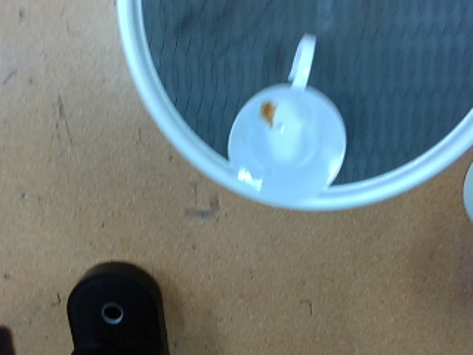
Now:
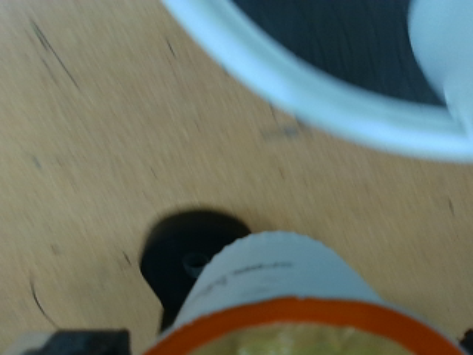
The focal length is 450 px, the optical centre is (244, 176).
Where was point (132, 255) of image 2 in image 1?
[63, 294]
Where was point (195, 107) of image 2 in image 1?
[145, 181]
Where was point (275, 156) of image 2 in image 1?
[191, 231]
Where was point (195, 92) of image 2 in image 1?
[148, 171]
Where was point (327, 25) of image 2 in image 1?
[204, 116]
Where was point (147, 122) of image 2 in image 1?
[110, 183]
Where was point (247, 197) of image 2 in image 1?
[164, 260]
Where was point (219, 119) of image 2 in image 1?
[159, 193]
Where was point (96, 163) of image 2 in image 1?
[64, 206]
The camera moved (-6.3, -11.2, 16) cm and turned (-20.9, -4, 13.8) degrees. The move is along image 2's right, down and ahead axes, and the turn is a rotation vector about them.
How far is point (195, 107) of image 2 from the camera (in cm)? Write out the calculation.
Same point in image 1: (145, 181)
Lens distortion: small
Corrected for the turn = (145, 181) rotated by (20.9, 4, -13.8) degrees = (157, 34)
Shift in y = 34 - 107 = -73 px
Pixels from centre = 34 - 176 = -142 px
Depth = (focal length * move down - pixels from centre * move ahead) / shift = (450 * (-11.2) - (-142) * 16) / (-73) = (-5040 - (-2272)) / (-73) = -2768 / (-73) = 37.9 cm
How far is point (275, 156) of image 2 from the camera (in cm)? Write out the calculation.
Same point in image 1: (191, 231)
Lens distortion: small
Corrected for the turn = (191, 231) rotated by (20.9, 4, -13.8) degrees = (217, 74)
Shift in y = 74 - 156 = -82 px
Pixels from centre = 74 - 176 = -102 px
Depth = (focal length * move down - pixels from centre * move ahead) / shift = (450 * (-11.2) - (-102) * 16) / (-82) = (-5040 - (-1632)) / (-82) = -3408 / (-82) = 41.6 cm
